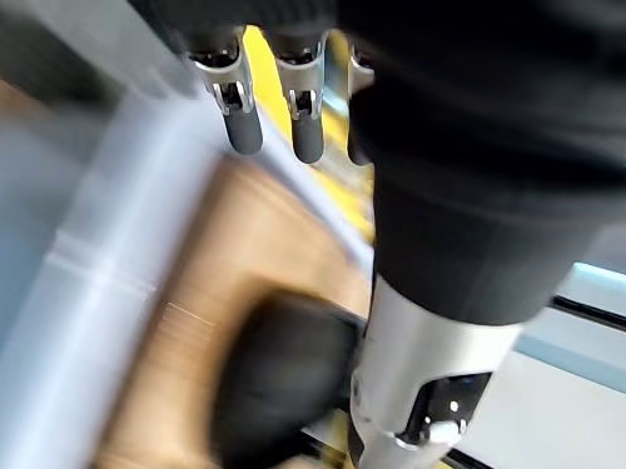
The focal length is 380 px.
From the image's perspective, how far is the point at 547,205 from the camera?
59 millimetres

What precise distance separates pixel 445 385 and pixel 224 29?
0.355 feet

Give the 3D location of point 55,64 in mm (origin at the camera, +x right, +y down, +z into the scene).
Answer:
(-136, -90, 222)

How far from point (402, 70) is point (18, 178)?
0.26 m

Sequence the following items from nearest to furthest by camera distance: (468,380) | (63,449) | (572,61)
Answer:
1. (572,61)
2. (468,380)
3. (63,449)

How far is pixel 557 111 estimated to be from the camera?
0.171 feet

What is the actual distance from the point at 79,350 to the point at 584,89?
0.689 ft

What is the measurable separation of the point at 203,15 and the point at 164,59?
146 millimetres

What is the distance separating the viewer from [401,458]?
128mm

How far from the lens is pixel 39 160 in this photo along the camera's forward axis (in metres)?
0.24

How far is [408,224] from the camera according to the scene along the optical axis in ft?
0.25

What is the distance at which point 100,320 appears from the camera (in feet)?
0.63

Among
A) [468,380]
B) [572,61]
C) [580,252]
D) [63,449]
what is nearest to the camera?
[572,61]

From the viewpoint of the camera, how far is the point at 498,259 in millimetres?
69

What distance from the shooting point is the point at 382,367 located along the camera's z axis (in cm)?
10.8

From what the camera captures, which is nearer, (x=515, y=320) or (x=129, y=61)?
(x=515, y=320)

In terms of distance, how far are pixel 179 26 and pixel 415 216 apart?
7.0cm

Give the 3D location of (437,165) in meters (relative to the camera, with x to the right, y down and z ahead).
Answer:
(0.021, -0.012, 0.062)

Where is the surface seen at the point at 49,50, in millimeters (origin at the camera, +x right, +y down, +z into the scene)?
(-135, -95, 217)

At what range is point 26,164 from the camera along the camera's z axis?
9.61 inches

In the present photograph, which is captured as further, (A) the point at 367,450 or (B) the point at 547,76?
(A) the point at 367,450

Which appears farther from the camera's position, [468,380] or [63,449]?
[63,449]

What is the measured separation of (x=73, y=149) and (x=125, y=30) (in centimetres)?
7.2
